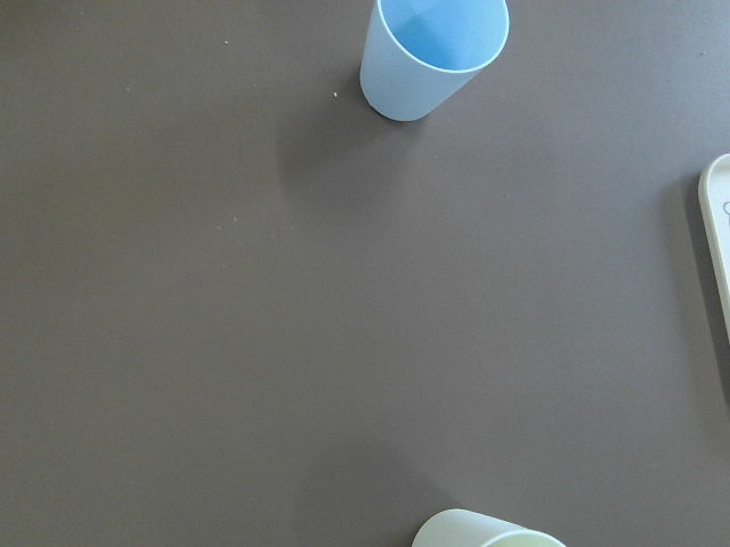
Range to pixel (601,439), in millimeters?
359
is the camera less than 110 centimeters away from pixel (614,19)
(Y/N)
Y
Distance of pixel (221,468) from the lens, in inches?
11.7
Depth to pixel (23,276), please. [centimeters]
28.9
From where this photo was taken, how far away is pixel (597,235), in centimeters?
38.7
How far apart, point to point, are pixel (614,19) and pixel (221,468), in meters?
0.443
